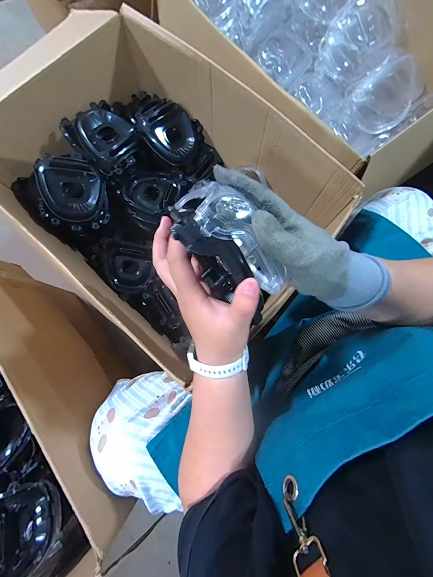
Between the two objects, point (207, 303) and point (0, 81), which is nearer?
point (207, 303)

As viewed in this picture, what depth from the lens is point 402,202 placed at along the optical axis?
1.504 ft

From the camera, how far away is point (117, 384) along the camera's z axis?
0.554 meters

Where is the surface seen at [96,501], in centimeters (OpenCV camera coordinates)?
(-17.5, 31.2, 36.0)

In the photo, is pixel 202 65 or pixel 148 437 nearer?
pixel 148 437

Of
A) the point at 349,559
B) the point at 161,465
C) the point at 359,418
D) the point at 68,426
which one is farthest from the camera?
the point at 68,426

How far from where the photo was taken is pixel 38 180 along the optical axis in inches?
20.14

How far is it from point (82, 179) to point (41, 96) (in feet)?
0.664

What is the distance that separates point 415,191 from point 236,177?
0.454m

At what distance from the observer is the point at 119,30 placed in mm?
524

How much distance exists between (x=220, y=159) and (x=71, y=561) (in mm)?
951

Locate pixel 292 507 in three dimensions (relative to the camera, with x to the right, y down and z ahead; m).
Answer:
(0.067, 0.194, 0.218)

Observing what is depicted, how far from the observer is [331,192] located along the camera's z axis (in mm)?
463

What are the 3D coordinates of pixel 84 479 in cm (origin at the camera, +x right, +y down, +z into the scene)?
(-19.6, 28.4, 36.4)

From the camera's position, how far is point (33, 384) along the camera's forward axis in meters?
0.396

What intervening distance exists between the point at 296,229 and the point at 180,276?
11.3 cm

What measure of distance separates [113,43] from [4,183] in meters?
0.400

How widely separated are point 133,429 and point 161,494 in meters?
0.100

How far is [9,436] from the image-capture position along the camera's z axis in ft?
1.880

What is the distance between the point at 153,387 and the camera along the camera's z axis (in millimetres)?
409

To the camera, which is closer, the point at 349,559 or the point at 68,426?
the point at 349,559

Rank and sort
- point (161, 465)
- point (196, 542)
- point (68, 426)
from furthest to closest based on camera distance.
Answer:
point (68, 426), point (161, 465), point (196, 542)

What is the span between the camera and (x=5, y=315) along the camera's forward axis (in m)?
0.440
